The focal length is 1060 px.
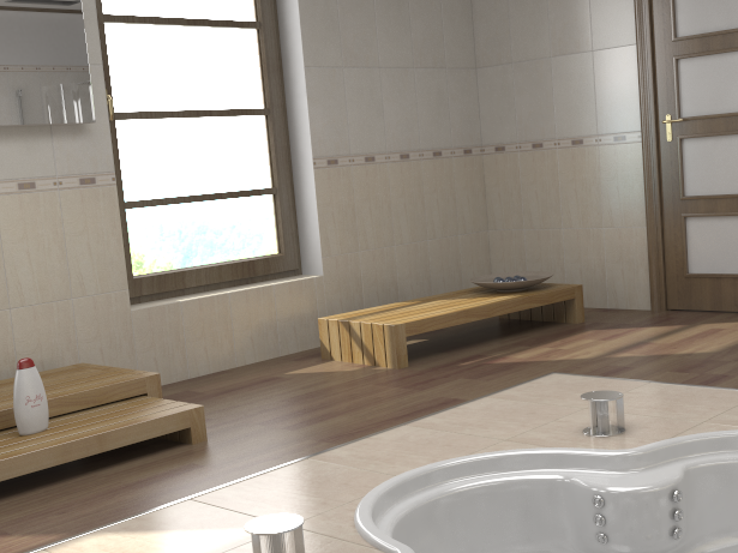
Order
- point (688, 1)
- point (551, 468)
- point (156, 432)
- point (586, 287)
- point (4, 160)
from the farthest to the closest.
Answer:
point (586, 287) > point (688, 1) > point (4, 160) > point (156, 432) > point (551, 468)

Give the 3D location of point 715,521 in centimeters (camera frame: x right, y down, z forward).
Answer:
(115, 81, 346)

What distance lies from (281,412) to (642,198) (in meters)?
2.85

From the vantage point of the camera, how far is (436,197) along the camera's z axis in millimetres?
6757

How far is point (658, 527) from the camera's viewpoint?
3.26 metres

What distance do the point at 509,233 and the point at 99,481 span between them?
3.92 meters

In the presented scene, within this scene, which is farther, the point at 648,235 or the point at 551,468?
the point at 648,235

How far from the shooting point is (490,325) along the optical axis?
6.29 meters

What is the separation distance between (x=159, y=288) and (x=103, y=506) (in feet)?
7.30

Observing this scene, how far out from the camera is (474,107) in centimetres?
701

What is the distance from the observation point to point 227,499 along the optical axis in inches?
132

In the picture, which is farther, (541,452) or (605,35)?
(605,35)

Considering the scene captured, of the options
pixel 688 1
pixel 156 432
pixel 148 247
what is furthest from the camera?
pixel 688 1

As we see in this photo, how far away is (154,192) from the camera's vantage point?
552 cm

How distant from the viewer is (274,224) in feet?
19.9

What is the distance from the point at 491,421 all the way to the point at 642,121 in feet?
9.30

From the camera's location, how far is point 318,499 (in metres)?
3.27

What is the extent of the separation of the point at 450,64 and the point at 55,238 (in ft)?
9.76

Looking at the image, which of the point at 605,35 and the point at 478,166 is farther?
the point at 478,166

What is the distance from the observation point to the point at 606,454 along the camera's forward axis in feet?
11.2

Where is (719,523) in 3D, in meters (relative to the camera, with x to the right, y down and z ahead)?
(1.16, 0.82, 3.47)

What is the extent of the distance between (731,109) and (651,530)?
3294 millimetres

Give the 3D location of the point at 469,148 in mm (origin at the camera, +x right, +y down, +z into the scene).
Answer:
(663, -843, 6980)
